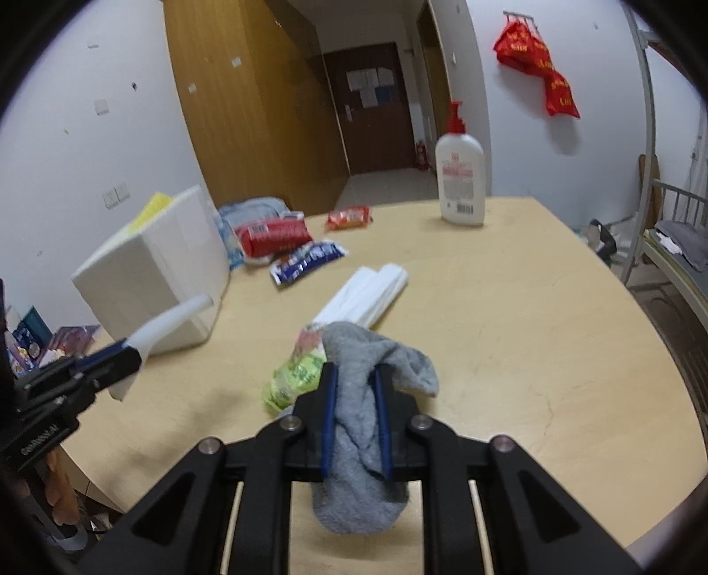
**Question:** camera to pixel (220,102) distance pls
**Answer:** About 120.3 centimeters.

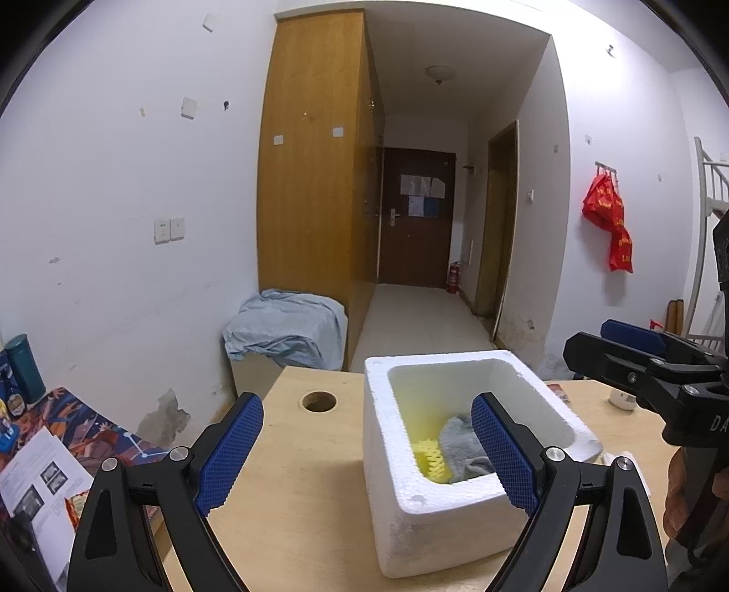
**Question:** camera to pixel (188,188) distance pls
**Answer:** About 90.0 centimeters.

